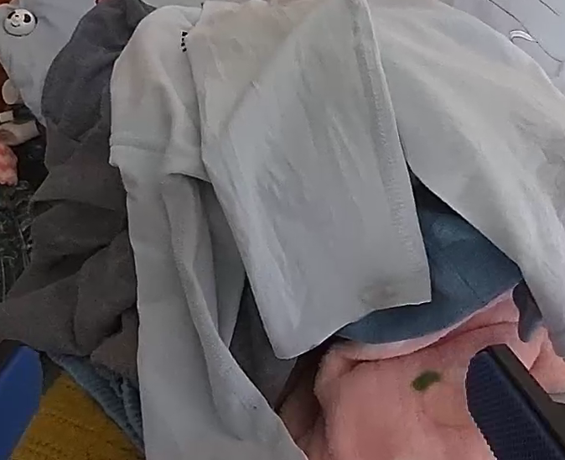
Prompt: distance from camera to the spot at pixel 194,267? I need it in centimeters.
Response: Approximately 23.7 centimetres

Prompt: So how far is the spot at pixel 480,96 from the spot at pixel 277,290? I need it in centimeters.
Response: Approximately 13.3 centimetres

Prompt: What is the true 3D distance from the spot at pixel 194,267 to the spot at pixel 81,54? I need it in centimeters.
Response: Approximately 27.9 centimetres

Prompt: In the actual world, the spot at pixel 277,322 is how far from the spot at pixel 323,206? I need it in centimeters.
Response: Approximately 5.6 centimetres

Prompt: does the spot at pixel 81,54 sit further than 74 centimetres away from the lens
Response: No

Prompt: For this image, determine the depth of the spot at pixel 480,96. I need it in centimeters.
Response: Approximately 22.9 centimetres

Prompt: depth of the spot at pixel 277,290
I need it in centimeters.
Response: Approximately 23.2 centimetres

